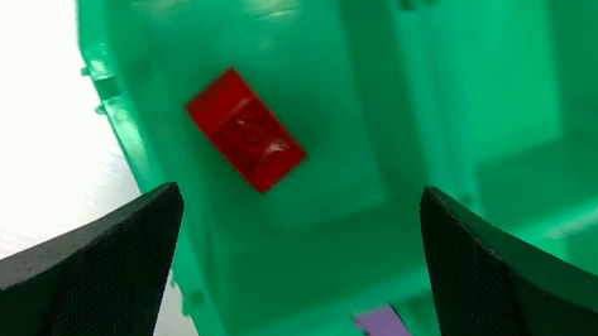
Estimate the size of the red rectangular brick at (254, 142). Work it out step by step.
Actual span: about 5.8 cm
Edge pixels: (207, 87), (284, 177)
Span in the image = sqrt((284 - 207)^2 + (177 - 87)^2) = 118 px
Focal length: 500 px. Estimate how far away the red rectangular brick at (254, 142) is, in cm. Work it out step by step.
Distance from the camera = focal length * actual span / span in the image = 500 * 5.8 / 118 = 24.6 cm
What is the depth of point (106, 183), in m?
0.26
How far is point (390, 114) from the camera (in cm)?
23.1
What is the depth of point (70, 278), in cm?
8.6
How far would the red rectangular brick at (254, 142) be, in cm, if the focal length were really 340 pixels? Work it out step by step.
Distance from the camera = focal length * actual span / span in the image = 340 * 5.8 / 118 = 16.7 cm
